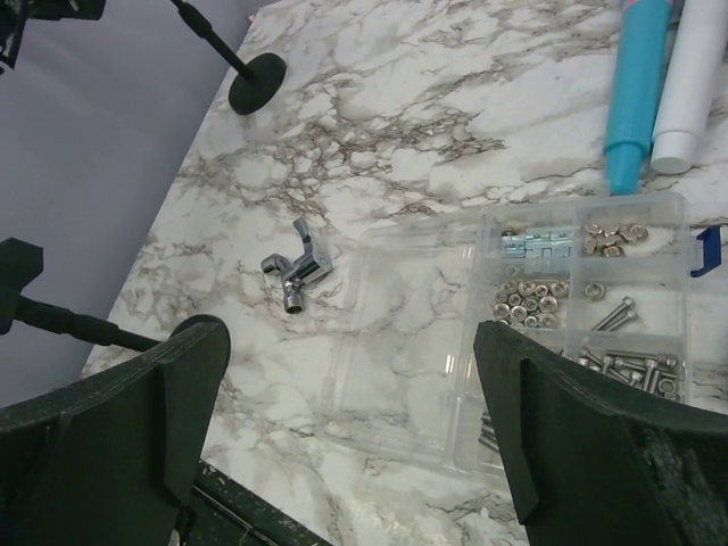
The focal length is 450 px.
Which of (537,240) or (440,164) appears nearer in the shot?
(537,240)

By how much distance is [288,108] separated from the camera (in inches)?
25.05

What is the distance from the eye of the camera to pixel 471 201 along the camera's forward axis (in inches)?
16.32

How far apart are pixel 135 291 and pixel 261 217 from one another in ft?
0.82

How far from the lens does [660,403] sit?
79mm

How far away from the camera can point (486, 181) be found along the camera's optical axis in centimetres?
41.4

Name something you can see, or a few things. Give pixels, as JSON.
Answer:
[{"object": "clear parts box", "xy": [569, 307]}]

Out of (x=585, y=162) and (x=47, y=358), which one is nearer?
(x=585, y=162)

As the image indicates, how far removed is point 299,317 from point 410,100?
0.28 m

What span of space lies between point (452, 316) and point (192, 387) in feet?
0.94

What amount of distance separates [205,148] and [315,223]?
12.73 inches

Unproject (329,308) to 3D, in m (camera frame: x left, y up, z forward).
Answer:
(0.038, -0.034, 0.454)

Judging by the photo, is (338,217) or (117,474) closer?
(117,474)

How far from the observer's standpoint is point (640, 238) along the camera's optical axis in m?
0.32

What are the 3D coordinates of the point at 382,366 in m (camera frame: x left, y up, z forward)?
(-0.014, -0.081, 0.397)

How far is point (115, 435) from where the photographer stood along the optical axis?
0.09 meters

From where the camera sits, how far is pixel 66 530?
7.2 cm

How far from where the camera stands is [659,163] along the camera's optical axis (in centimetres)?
32.4
